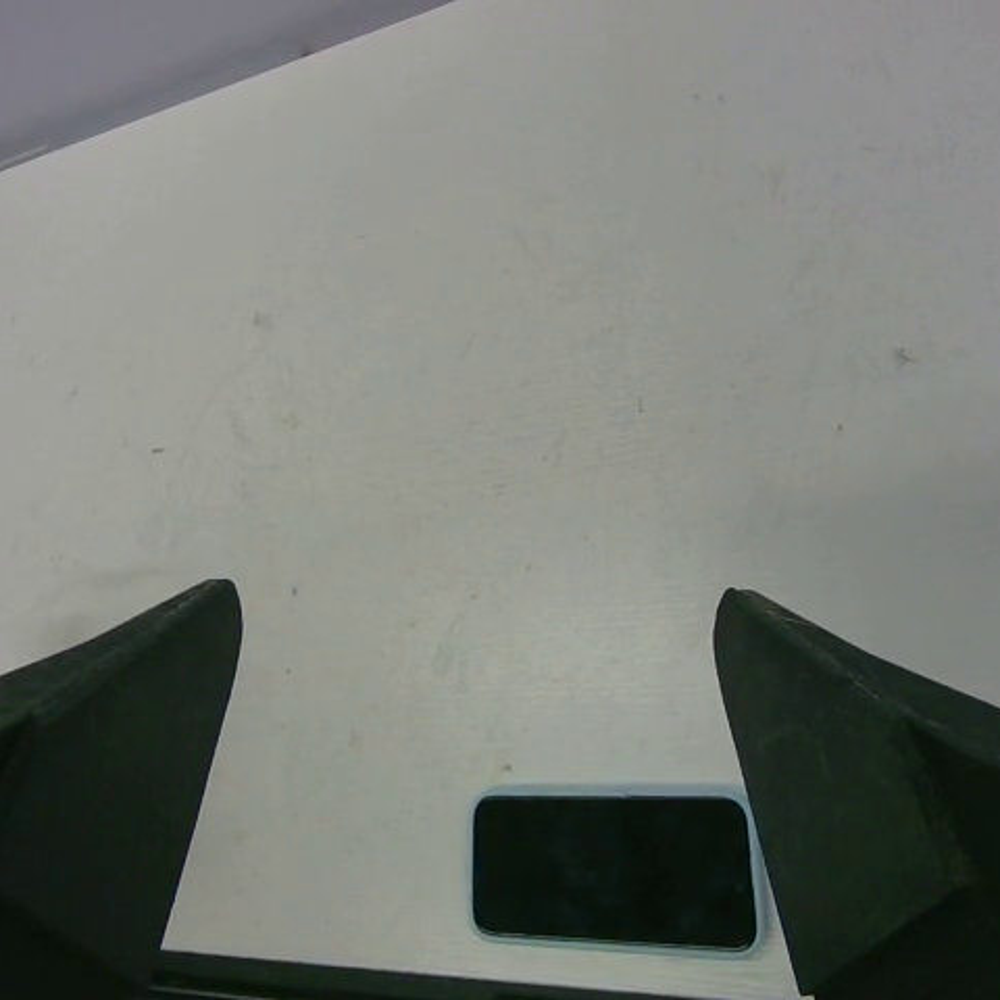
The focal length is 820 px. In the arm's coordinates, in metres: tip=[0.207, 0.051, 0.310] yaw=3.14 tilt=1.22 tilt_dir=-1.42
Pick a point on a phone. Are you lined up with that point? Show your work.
Phone: pixel (634, 865)
Spot straight below the gripper: (722, 708)
Offset right in the image ≈ -0.049 m
Offset up in the image ≈ -0.077 m
Image right, in the arm's axes = (cos(yaw), sin(yaw)) = (cos(3.14), sin(3.14)) = (-1.000, 0.002)
Image up, in the arm's axes = (-sin(yaw), cos(yaw)) = (-0.002, -1.000)
Move = offset right * image right + offset up * image up = -0.049 * (-1.000, 0.002) + (-0.077) * (-0.002, -1.000) = (0.049, 0.077) m
Target = tip + move = (0.207, 0.051) + (0.049, 0.077) = (0.256, 0.128) m
Length of the move = sqrt(0.049^2 + 0.077^2) = 0.091 m
Lined up (within 0.02 m)? 0.091 >= 0.02, so no
